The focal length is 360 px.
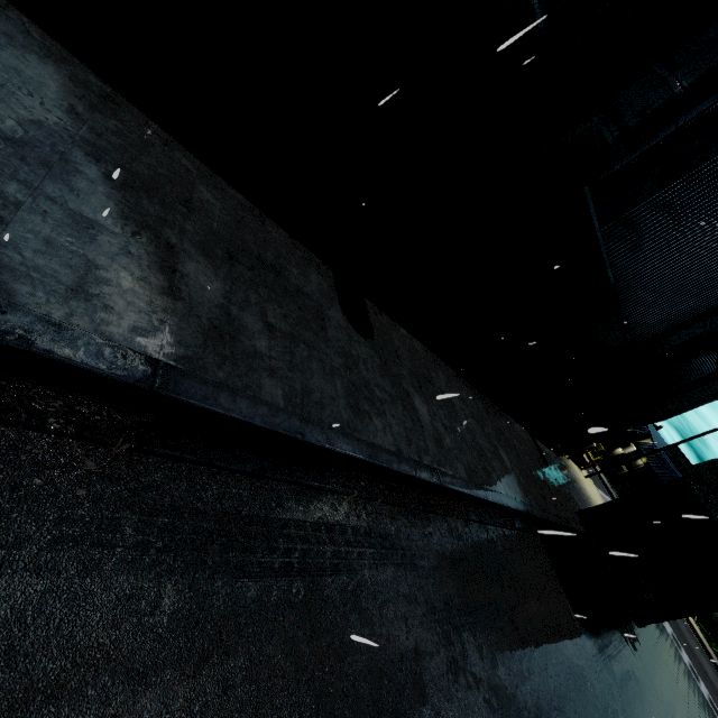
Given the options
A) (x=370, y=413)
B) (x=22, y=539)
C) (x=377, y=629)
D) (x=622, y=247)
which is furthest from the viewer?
(x=622, y=247)

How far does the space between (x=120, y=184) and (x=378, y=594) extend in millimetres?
5412

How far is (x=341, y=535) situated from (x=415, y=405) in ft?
12.0

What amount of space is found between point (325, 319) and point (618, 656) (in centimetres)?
1293

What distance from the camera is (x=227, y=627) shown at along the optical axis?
8.87ft

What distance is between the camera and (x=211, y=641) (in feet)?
8.46

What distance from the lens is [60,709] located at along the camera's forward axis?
74.0 inches

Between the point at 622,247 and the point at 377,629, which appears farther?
the point at 622,247

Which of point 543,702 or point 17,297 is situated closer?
point 17,297

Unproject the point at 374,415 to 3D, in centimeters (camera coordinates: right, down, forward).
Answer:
(24, 90, 573)

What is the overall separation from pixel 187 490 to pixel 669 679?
21.0 m

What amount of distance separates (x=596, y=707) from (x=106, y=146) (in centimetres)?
1256

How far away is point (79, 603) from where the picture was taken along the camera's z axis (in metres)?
2.14

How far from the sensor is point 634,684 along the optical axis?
10.1 meters

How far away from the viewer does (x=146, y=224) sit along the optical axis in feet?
12.8

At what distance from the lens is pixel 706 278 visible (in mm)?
10812

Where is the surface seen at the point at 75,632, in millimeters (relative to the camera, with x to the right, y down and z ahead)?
(-1634, 1575, 2070)

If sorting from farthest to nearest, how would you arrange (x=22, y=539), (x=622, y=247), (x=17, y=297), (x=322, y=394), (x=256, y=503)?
(x=622, y=247) → (x=322, y=394) → (x=256, y=503) → (x=17, y=297) → (x=22, y=539)

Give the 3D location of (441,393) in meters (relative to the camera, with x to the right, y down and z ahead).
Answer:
(2.12, 0.88, 9.25)

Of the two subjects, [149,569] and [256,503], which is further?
[256,503]

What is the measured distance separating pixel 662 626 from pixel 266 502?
90.8ft

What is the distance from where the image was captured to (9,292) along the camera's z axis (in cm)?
248

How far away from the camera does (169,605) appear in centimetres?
250
